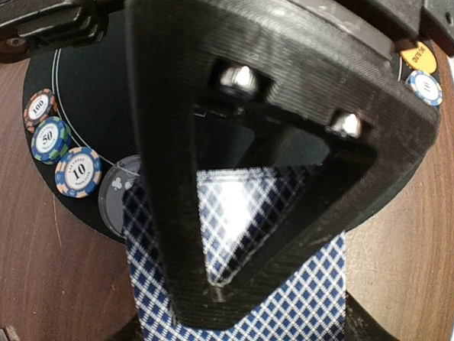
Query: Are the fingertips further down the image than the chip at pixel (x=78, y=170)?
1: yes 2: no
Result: 1
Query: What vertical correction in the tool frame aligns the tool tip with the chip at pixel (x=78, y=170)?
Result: 0.6 in up.
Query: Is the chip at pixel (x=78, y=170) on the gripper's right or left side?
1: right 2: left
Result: 2
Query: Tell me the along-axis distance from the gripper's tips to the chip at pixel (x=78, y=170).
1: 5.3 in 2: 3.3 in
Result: 2
